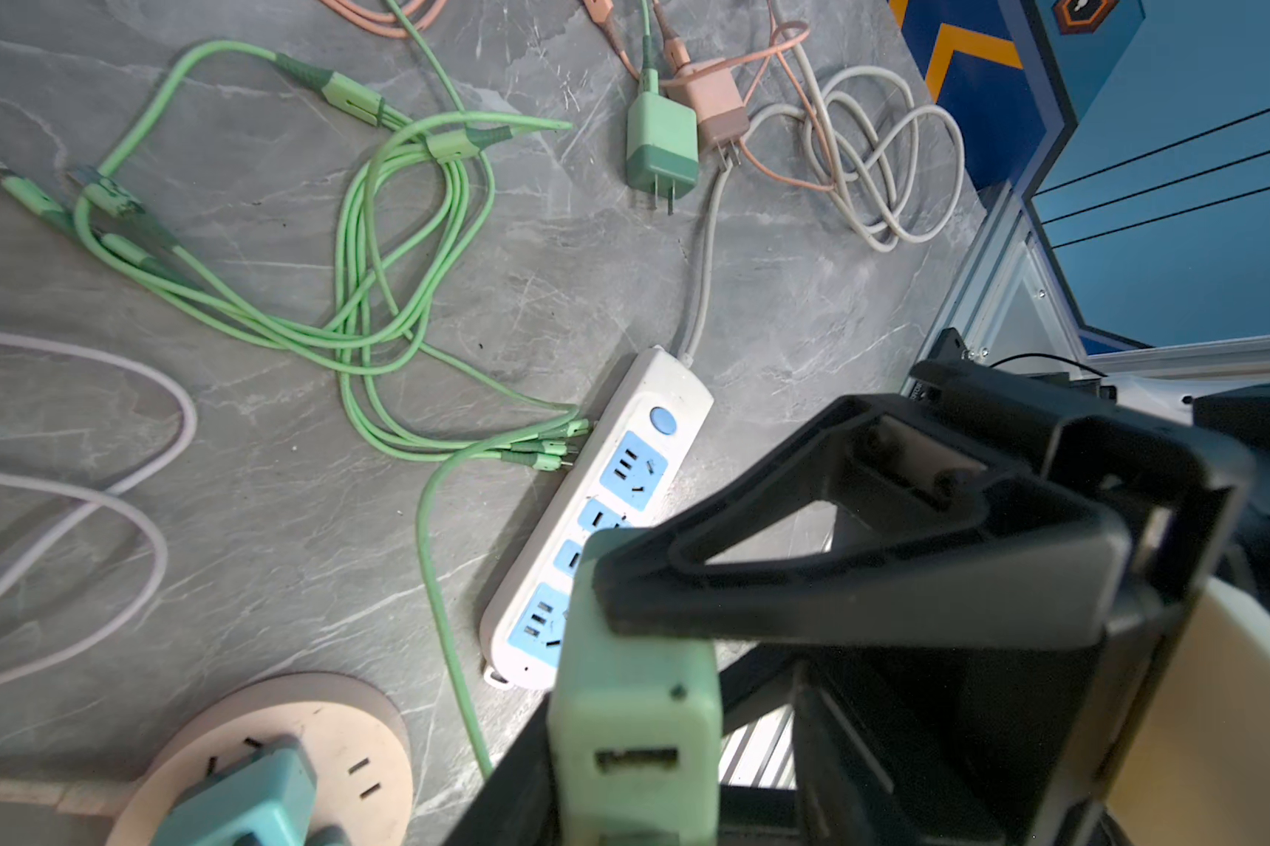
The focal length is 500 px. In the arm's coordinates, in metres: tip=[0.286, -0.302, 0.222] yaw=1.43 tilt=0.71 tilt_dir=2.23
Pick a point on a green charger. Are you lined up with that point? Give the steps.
Green charger: at (636, 691)
Going straight down, the gripper lands at: (481, 542)
Gap right in the picture ≈ -0.016 m (as if seen from straight overhead; perspective puts the point's pixel right of the landing spot)
Gap up in the picture ≈ 0.015 m (as if seen from straight overhead; perspective puts the point's pixel below the landing spot)
Picture right, in the arm's axes = (cos(yaw), sin(yaw)) = (cos(1.43), sin(1.43)) = (0.140, 0.990)
Picture up, in the arm's axes = (-sin(yaw), cos(yaw)) = (-0.990, 0.140)
Move = gap right · picture right + gap up · picture up = -0.016 · (0.140, 0.990) + 0.015 · (-0.990, 0.140) = (-0.017, -0.014) m
Target = tip + move = (0.286, -0.302) + (-0.017, -0.014) = (0.269, -0.316) m
Distance to move = √((-0.017)² + (-0.014)²) = 0.022 m
Lined up (within 0.02 m)? 0.022 ≥ 0.02, so no
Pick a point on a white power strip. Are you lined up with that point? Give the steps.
White power strip: at (667, 392)
Going straight down, the gripper lands at: (481, 542)
Gap right in the picture ≈ 0.100 m
Gap up in the picture ≈ 0.080 m
Picture right, in the arm's axes = (cos(yaw), sin(yaw)) = (cos(1.43), sin(1.43)) = (0.140, 0.990)
Picture up, in the arm's axes = (-sin(yaw), cos(yaw)) = (-0.990, 0.140)
Move = gap right · picture right + gap up · picture up = 0.100 · (0.140, 0.990) + 0.080 · (-0.990, 0.140) = (-0.065, 0.110) m
Target = tip + move = (0.286, -0.302) + (-0.065, 0.110) = (0.221, -0.192) m
Distance to move = √((-0.065)² + 0.110²) = 0.128 m
Lined up (within 0.02 m)? 0.128 ≥ 0.02, so no
